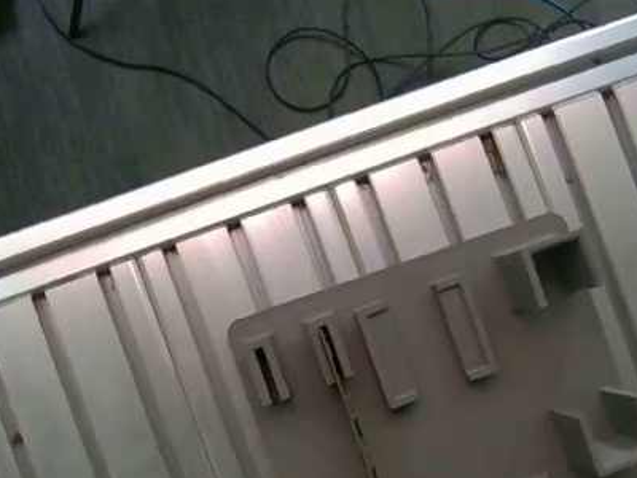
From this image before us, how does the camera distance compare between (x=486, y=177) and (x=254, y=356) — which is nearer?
(x=254, y=356)

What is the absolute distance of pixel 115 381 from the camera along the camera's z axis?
35.8 centimetres

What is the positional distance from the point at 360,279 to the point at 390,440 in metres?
0.09

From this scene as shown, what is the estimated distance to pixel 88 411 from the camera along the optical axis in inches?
13.96

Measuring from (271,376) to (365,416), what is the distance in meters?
0.06

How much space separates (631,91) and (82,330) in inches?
14.06

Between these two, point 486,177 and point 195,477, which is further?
point 486,177

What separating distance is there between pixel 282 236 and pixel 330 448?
4.91 inches

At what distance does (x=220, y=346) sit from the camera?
1.186 ft

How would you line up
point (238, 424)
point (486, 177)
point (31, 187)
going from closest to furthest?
point (238, 424)
point (486, 177)
point (31, 187)

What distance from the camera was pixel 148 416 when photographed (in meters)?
0.36

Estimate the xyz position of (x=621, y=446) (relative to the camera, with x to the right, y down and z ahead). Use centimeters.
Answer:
(16.5, 11.2, 33.0)

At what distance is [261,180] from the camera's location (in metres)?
0.38

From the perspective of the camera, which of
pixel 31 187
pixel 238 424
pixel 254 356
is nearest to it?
pixel 254 356

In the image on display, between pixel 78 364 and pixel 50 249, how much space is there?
6.9cm

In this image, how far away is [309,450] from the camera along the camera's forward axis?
1.141 feet

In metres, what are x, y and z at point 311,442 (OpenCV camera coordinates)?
(-0.004, 0.115, 0.348)

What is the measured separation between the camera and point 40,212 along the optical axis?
120.5cm

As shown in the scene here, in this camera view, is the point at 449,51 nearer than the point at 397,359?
No

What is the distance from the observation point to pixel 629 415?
0.33 metres

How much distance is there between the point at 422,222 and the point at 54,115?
3.458 feet

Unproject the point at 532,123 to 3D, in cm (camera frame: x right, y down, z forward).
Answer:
(12.8, -6.9, 38.5)

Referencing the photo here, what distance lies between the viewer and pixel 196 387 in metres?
0.36
